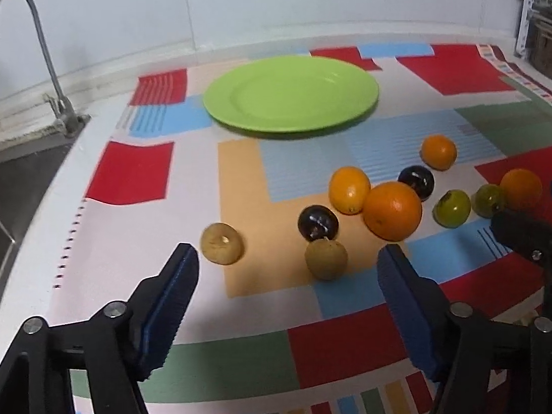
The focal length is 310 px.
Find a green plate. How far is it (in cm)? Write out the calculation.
Pixel: (286, 93)
Opposite edges: (203, 100), (378, 88)
Apparent size = sqrt((378 - 203)^2 + (100 - 88)^2) = 175 px
Real size: about 21.5 cm
Depth = focal length * real size / apparent size = 310 * 21.5 / 175 = 38.1 cm
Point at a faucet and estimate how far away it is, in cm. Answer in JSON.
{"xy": [62, 108], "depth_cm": 38.4}
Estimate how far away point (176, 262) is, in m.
0.094
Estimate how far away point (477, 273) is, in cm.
17.7
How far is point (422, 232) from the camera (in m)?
0.211
